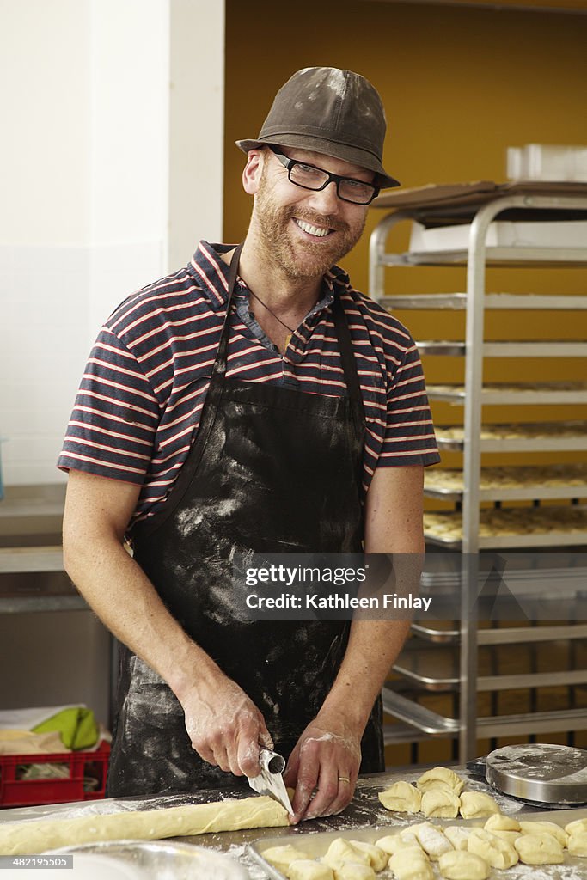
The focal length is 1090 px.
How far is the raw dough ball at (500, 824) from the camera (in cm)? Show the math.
Edges: (484, 825), (520, 826)
True size ≈ 5.0 cm
Size in the image = √((520 − 484)² + (826 − 825)²) = 36 px
Distance from the camera = focal length × true size / size in the image = 1090 × 5.0 / 36 = 151.4 cm
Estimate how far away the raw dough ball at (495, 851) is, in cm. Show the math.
Edges: (469, 833), (517, 864)
True size ≈ 7.3 cm
Size in the image = √((517 − 469)² + (864 − 833)²) = 57 px
Distance from the camera = focal length × true size / size in the image = 1090 × 7.3 / 57 = 139.6 cm
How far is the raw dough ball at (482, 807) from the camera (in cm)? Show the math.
Edges: (459, 809), (500, 809)
True size ≈ 5.8 cm
Size in the image = 500 − 459 = 41 px
Distance from the camera = focal length × true size / size in the image = 1090 × 5.8 / 41 = 154.2 cm
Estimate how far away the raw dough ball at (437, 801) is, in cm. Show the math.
Edges: (420, 803), (460, 803)
True size ≈ 5.7 cm
Size in the image = 460 − 420 = 40 px
Distance from the camera = focal length × true size / size in the image = 1090 × 5.7 / 40 = 155.3 cm
